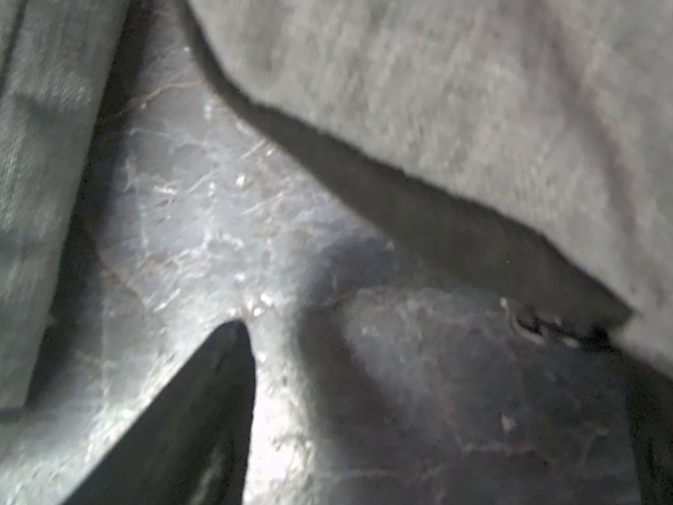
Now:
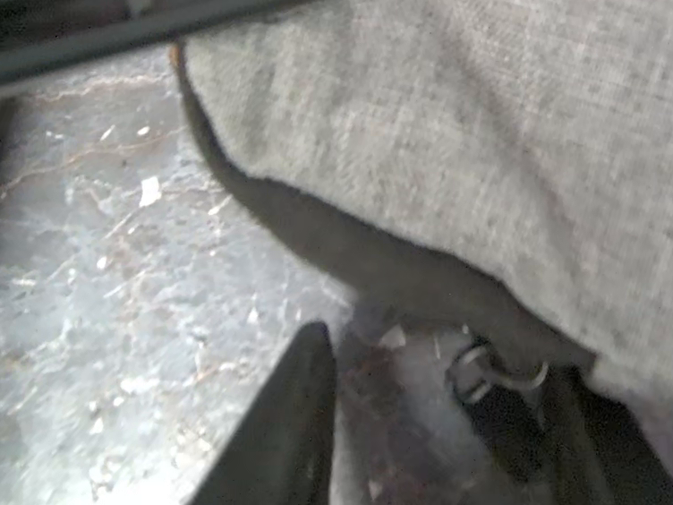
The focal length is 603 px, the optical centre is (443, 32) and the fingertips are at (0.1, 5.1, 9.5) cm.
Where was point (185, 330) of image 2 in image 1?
[323, 253]
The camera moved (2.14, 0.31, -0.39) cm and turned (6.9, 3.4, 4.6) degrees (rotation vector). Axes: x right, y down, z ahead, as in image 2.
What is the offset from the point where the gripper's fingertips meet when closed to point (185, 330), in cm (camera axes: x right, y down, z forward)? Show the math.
Same point in image 1: (323, 253)
Lens distortion: small
Corrected for the turn = (323, 253) rotated by (-6.9, -3.4, -4.6) degrees = (300, 355)
Parallax in x = 300 - 185 = 115 px
Pixels from centre = 300 - 443 = -143 px
Depth = (focal length * move right - pixels from centre * move ahead) / parallax = (603 * 2.14 - (-143) * (-0.39)) / 115 = (1290.42 - 55.77) / 115 = 1234.65 / 115 = 10.7 cm
Right of the camera: about -4.6 cm
Down from the camera: about 5.0 cm
From the fingertips = (right, down, depth) - fingertips = (-4.6, 5.0, 10.7) - (0.1, 5.1, 9.5) = (-4.7, -0.1, 1.2) cm
Between the fingers? maybe
